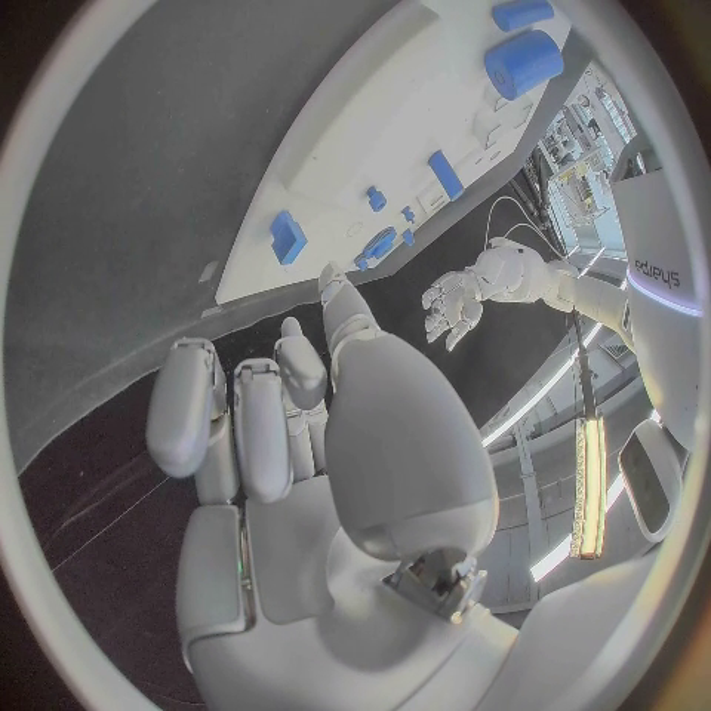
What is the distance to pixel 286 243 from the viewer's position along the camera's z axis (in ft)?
0.397

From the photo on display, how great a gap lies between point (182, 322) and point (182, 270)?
0.065 meters

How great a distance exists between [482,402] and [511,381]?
0.906 ft

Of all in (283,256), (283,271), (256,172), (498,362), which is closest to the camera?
(256,172)

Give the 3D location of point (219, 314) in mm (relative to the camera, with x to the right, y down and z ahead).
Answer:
(-142, -36, 192)

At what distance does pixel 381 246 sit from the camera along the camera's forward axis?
29.8 centimetres

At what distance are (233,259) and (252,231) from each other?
0.025m

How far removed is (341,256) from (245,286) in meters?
0.152

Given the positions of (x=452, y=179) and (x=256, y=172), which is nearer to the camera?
(x=256, y=172)

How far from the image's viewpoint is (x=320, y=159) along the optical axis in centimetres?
8.6

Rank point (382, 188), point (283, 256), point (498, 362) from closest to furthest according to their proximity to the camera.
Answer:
point (283, 256) → point (382, 188) → point (498, 362)

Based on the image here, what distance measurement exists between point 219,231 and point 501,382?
1555 mm

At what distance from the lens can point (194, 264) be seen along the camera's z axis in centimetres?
10.8

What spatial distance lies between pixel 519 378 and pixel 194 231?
67.00 inches

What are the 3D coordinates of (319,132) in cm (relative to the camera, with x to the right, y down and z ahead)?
(-1.4, -8.7, 7.3)

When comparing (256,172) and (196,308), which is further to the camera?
(196,308)

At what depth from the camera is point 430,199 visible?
253 millimetres

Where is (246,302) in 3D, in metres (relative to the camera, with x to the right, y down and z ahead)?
(-0.125, -0.052, 0.222)

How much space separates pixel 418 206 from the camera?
27.7cm

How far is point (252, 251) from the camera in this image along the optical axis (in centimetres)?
13.6

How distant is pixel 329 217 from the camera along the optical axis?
16.4cm

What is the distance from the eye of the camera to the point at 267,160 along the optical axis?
3.32 inches

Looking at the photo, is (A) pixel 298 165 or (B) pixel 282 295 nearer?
(A) pixel 298 165
